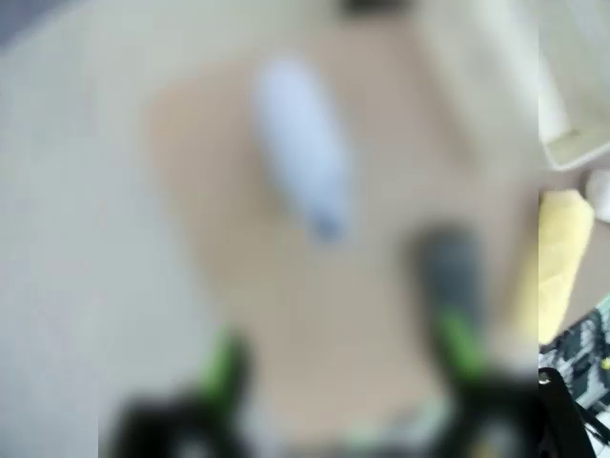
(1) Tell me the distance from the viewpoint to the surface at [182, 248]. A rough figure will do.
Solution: Roughly 43 centimetres.
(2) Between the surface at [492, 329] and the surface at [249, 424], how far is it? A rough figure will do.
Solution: Roughly 41 centimetres.
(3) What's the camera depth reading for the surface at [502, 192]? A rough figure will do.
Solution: Roughly 45 centimetres.
